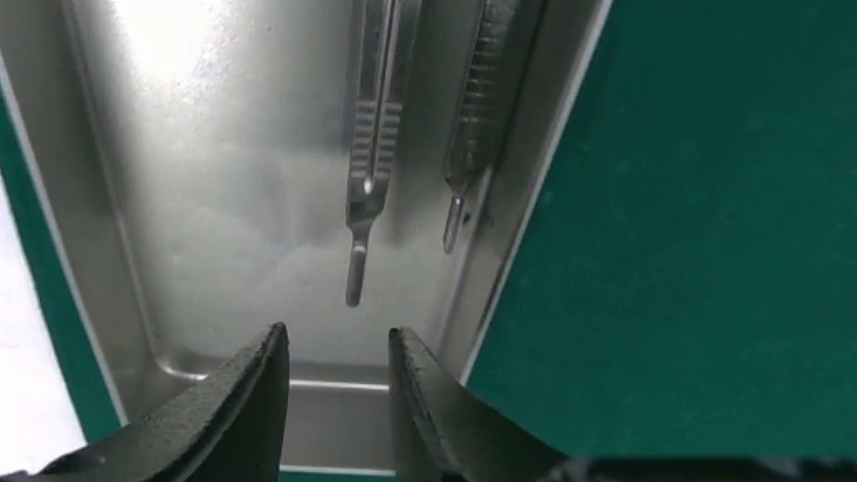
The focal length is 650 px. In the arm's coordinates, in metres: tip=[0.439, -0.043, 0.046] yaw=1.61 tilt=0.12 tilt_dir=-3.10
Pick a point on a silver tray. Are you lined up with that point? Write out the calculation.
Silver tray: at (164, 2)
Spot straight below the gripper: (344, 258)
Offset right in the picture ≈ -0.032 m
Offset up in the picture ≈ 0.067 m
Picture right, in the arm's axes = (cos(yaw), sin(yaw)) = (cos(1.61), sin(1.61)) = (-0.039, 0.999)
Picture up, in the arm's axes = (-sin(yaw), cos(yaw)) = (-0.999, -0.039)
Move = offset right × picture right + offset up × picture up = -0.032 × (-0.039, 0.999) + 0.067 × (-0.999, -0.039) = (-0.066, -0.035) m
New position = tip + move = (0.439, -0.043) + (-0.066, -0.035) = (0.373, -0.078) m
Distance to move = √((-0.066)² + (-0.035)²) = 0.075 m
Lined up (within 0.02 m)? 0.075 ≥ 0.02, so no
